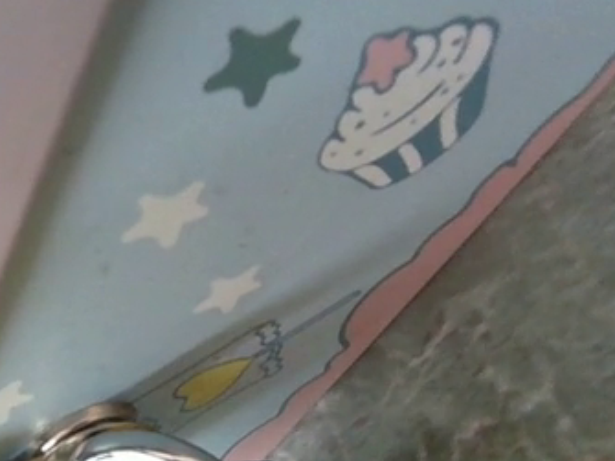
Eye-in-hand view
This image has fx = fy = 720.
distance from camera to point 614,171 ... 3.1 inches
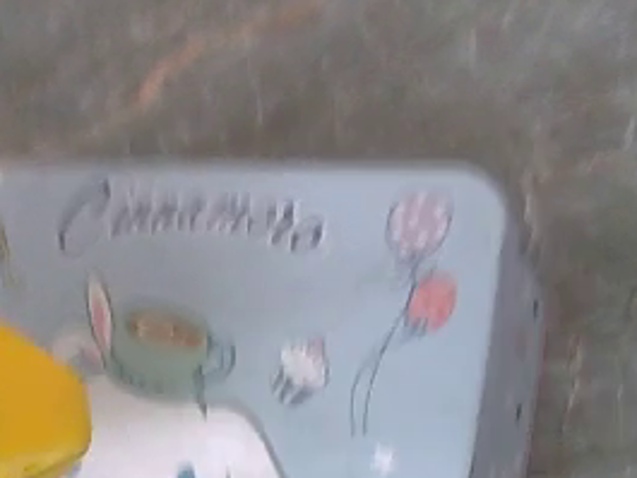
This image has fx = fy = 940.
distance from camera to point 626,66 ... 11.9 inches
